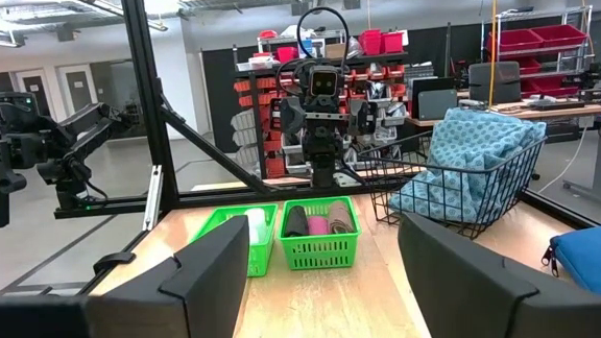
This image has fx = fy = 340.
Q: Depth to pixel column 477, row 5, please.
A: The camera is 4.53 m from pixel column 477, row 5.
Q: Could you estimate how far pixel column 146, row 80 is from the camera?
A: It's about 0.69 m away.
Q: Report the depth value at pixel column 369, row 219.
A: Approximately 0.61 m.
